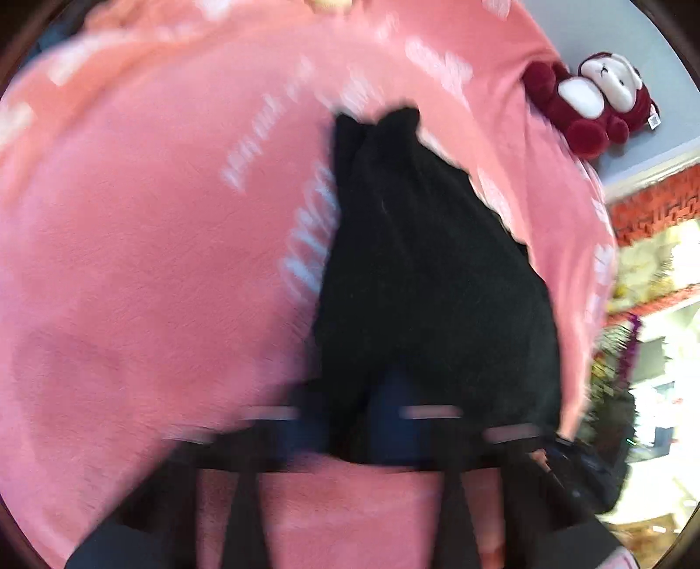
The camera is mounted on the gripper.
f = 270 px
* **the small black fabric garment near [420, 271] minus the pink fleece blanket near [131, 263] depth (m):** 0.057
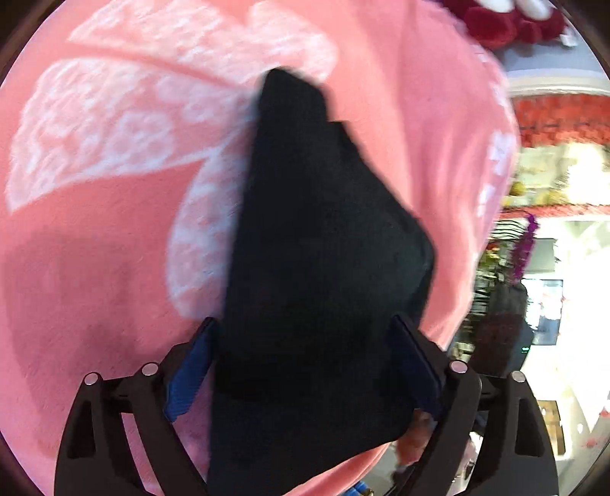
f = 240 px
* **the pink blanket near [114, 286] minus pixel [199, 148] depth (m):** -0.025
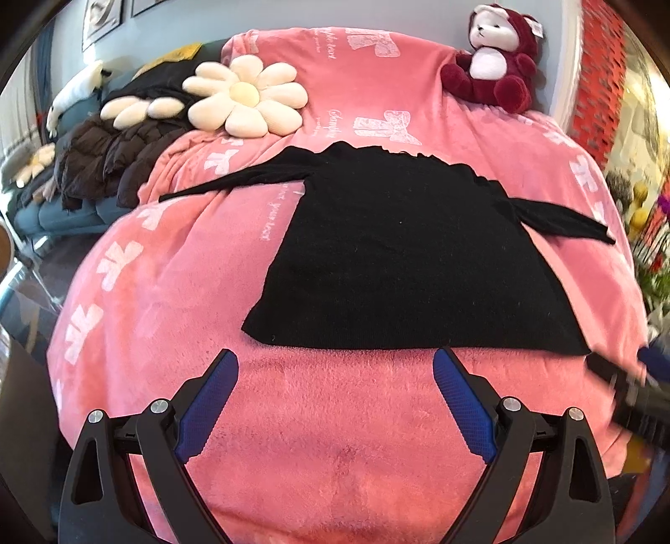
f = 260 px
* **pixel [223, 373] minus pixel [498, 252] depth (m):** -0.205
